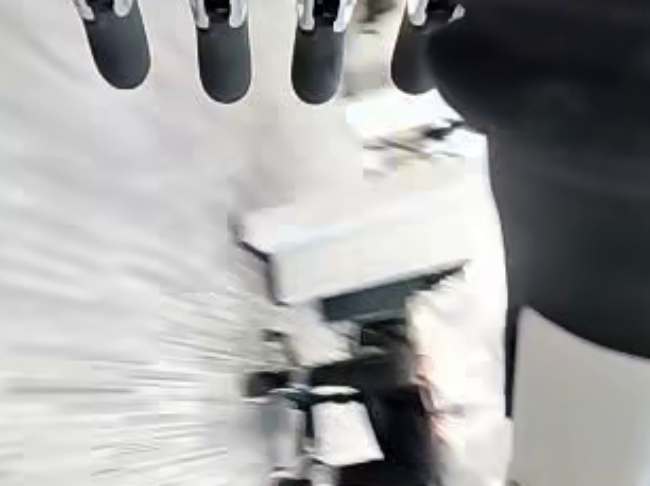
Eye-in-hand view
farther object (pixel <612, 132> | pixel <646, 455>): pixel <646, 455>
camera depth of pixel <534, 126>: 3 inches
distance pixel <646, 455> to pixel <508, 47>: 6 inches
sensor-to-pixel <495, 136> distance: 3 inches
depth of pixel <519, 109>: 3 inches
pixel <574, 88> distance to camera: 3 inches
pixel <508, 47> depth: 3 inches
